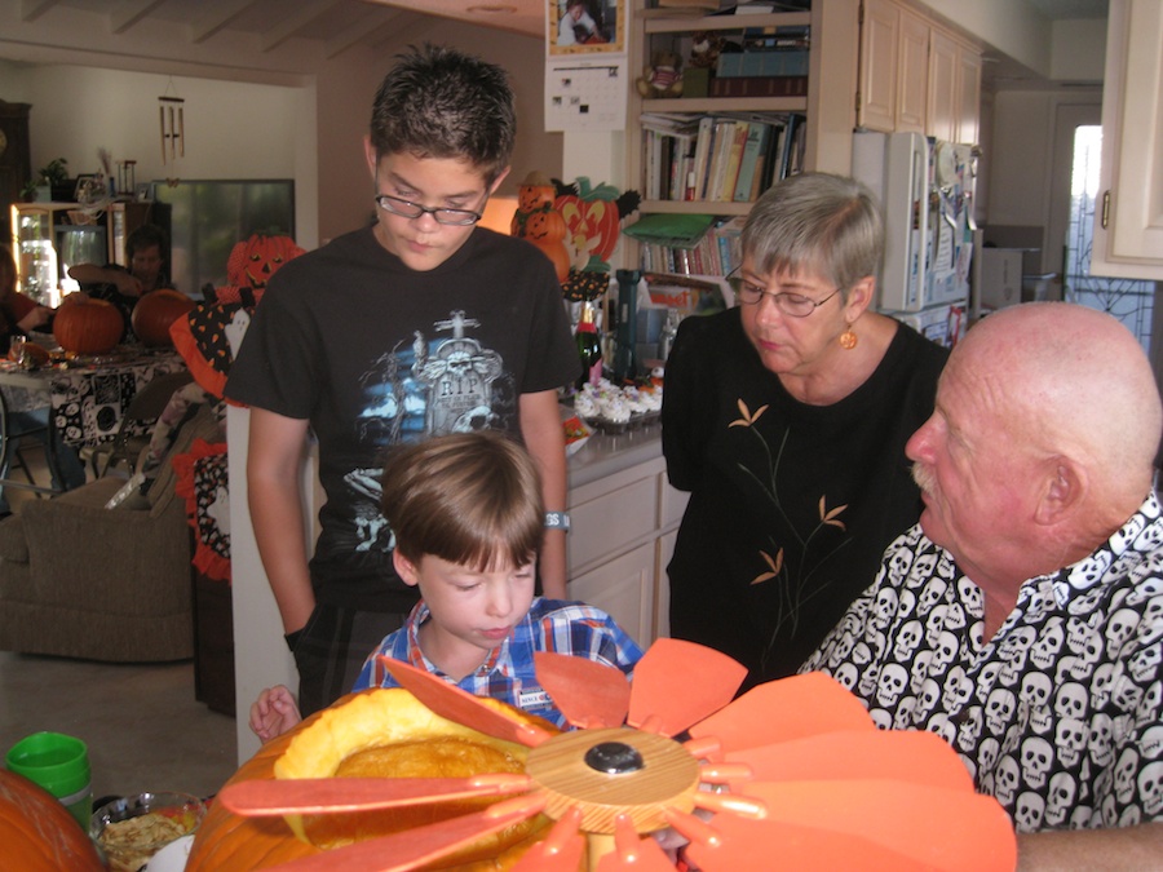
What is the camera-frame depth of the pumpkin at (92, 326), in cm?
533.2
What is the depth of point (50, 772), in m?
1.096
